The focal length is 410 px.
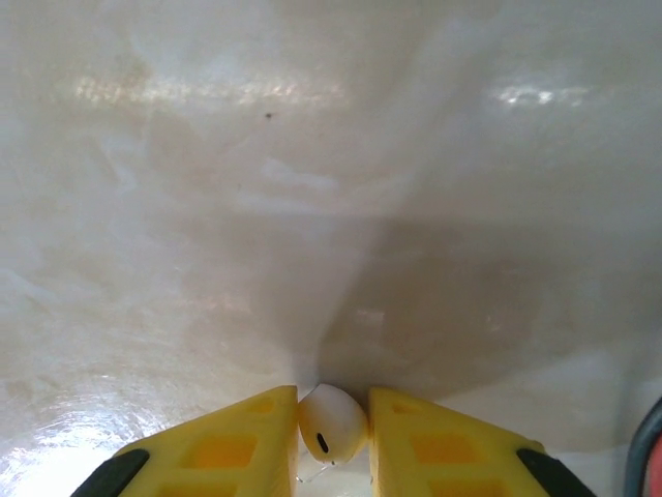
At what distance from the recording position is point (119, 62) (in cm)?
6.5

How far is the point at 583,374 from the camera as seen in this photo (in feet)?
0.264

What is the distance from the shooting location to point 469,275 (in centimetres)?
7.4

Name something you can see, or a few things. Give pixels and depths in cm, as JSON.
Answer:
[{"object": "small white plastic earbud", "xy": [331, 416], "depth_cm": 8.4}]

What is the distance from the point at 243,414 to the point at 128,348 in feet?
0.125

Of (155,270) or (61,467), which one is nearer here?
(155,270)

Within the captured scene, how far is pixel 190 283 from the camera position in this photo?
84 mm

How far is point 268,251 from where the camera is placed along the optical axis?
7.8 centimetres

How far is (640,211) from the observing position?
0.211 ft

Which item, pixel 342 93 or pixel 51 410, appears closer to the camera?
pixel 342 93

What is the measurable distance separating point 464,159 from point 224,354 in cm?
6.5

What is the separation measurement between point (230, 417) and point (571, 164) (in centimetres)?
7.2

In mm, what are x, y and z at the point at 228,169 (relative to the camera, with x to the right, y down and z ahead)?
(-18, -15, 71)

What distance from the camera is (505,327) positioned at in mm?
78

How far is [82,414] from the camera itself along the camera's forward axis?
0.362 feet

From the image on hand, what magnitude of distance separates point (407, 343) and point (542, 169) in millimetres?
41

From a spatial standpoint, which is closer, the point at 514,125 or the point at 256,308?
the point at 514,125

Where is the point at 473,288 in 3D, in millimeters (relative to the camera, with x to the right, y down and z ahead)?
(26, 7, 75)
